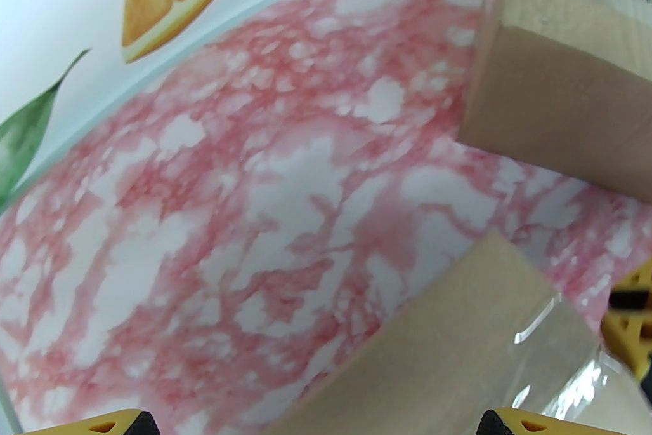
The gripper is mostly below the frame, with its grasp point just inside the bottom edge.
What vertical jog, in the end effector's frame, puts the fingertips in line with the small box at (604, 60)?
The gripper's vertical error to the small box at (604, 60), expressed in its own frame, is 8.2 centimetres up.
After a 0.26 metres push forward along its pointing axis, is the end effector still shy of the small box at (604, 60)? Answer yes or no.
No
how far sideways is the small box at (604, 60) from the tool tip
Laterally, the small box at (604, 60) lies away from the gripper tips by 16.7 centimetres right.
